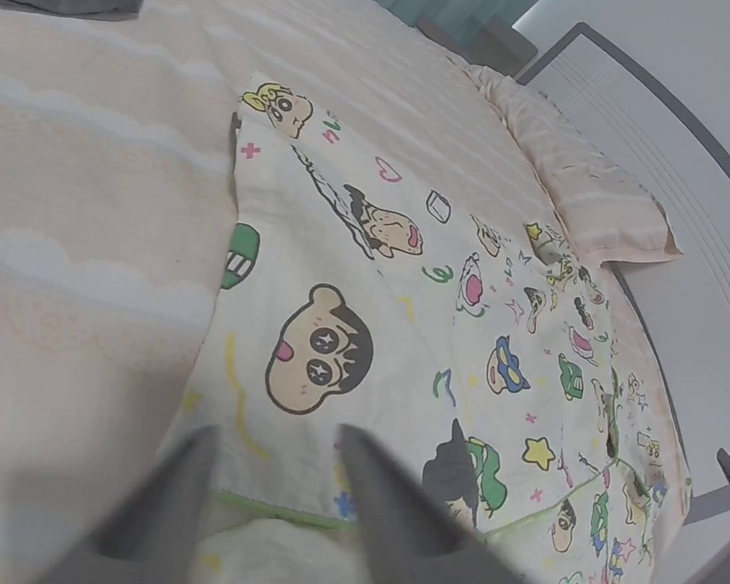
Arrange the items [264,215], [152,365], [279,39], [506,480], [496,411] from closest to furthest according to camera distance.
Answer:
1. [152,365]
2. [264,215]
3. [506,480]
4. [496,411]
5. [279,39]

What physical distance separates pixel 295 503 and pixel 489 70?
3.698 ft

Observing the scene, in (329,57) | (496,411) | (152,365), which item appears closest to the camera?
(152,365)

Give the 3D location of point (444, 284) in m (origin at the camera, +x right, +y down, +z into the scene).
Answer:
(0.051, -0.004, 0.226)

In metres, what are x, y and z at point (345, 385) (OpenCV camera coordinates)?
(-0.007, 0.037, 0.138)

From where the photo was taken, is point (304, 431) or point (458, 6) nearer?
point (304, 431)

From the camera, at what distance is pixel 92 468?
0.225 feet

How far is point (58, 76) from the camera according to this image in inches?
4.00

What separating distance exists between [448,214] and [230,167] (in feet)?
0.579

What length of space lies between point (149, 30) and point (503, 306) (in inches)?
12.55

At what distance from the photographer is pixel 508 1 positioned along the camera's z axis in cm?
122.5

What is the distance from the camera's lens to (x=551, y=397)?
26.6cm

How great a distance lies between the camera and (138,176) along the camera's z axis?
113 mm

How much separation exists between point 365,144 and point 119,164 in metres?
0.163

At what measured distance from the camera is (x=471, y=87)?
831mm

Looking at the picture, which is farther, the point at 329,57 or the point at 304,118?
the point at 329,57

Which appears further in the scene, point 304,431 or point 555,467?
point 555,467

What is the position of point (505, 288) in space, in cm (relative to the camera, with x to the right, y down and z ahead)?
(11.6, -0.1, 28.8)

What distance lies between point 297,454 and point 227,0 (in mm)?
370

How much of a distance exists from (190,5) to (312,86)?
0.124 m

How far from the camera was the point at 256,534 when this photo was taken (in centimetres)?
9.1

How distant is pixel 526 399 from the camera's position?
9.39 inches

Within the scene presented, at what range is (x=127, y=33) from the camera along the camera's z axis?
14.2 centimetres
